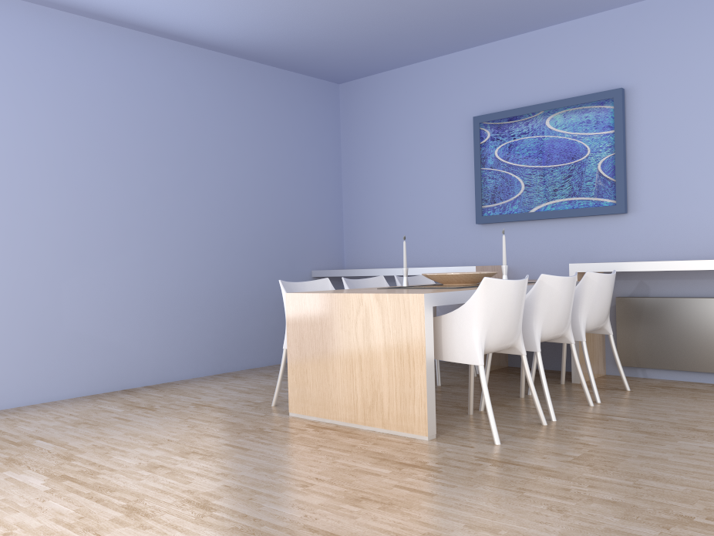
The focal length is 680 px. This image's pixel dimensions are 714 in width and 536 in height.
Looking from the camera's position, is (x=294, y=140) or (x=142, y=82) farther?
(x=294, y=140)

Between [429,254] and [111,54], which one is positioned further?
[429,254]

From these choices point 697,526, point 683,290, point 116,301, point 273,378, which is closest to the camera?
point 697,526

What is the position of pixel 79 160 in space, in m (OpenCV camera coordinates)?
(-1.96, -0.76, 4.86)

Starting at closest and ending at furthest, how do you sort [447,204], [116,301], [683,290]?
1. [683,290]
2. [116,301]
3. [447,204]

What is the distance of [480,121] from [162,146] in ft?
8.49

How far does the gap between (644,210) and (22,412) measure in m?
4.41

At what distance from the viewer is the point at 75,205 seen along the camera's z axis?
4.83m

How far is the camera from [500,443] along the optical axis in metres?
3.22

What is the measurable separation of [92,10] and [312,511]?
3949 mm

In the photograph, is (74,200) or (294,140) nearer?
(74,200)

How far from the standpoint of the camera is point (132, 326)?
16.8 feet

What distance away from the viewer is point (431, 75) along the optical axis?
612 centimetres

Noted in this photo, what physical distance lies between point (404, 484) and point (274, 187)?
13.1 feet

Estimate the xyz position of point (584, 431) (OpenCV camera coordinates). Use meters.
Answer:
(1.14, 0.82, 3.41)

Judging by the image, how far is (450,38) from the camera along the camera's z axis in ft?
18.3

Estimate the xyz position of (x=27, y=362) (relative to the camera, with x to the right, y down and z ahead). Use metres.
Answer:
(-2.19, 0.63, 4.56)

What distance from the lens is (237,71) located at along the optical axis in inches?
233

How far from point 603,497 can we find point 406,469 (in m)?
0.80

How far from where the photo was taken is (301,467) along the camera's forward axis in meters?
2.94

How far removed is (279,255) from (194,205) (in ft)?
3.24

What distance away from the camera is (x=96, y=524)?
7.69ft

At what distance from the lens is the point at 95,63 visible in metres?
4.96
